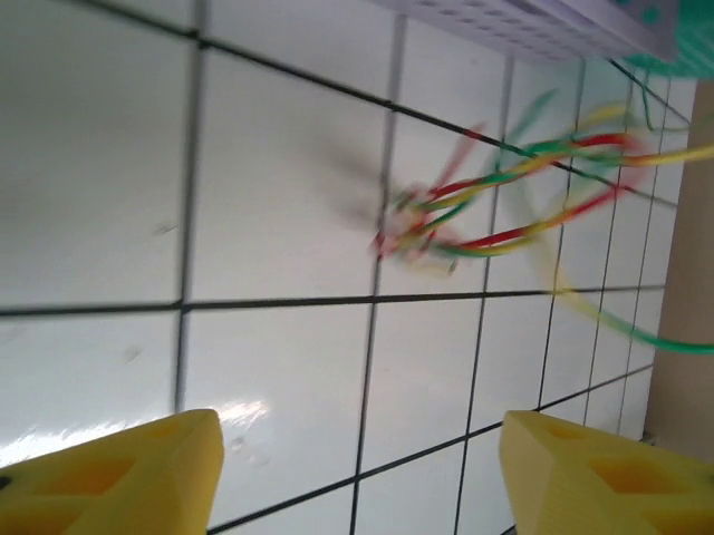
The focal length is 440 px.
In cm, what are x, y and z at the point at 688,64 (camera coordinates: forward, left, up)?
(33.5, -25.6, 15.8)

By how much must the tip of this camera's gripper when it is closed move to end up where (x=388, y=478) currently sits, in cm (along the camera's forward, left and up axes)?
(16.6, -1.9, -8.9)

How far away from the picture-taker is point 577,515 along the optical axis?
0.063m

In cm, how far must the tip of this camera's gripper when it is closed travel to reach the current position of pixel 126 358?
10.7

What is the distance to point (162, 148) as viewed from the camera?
0.519 feet

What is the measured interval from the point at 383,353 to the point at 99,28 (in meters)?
0.188

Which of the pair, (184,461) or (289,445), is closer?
(184,461)

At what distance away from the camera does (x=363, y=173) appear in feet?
0.716

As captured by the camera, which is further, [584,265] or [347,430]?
[584,265]

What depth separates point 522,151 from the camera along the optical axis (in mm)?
299

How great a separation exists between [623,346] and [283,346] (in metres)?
0.434

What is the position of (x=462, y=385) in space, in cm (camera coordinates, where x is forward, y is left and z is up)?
(29.5, -7.2, -7.7)

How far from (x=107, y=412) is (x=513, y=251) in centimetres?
26.3

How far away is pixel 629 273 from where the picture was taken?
466 millimetres

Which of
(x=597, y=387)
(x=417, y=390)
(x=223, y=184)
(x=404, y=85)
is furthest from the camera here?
(x=597, y=387)

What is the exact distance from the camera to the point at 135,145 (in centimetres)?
15.3

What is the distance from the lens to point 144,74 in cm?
15.1

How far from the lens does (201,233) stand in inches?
6.74

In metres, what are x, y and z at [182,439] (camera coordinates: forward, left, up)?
(0.077, 0.030, -0.030)

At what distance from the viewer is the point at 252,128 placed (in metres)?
0.179

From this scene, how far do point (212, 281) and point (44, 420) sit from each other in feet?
0.237

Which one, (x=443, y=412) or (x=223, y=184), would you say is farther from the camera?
(x=443, y=412)

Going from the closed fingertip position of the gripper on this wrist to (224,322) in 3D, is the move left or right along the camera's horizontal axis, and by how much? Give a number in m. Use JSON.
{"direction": "left", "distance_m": 0.055}

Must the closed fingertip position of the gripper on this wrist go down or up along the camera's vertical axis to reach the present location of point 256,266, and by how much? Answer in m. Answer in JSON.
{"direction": "up", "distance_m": 0.035}

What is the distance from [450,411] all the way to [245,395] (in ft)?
0.499

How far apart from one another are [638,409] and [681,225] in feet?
0.806

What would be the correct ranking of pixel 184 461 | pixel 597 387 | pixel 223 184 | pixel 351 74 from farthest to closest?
pixel 597 387, pixel 351 74, pixel 223 184, pixel 184 461
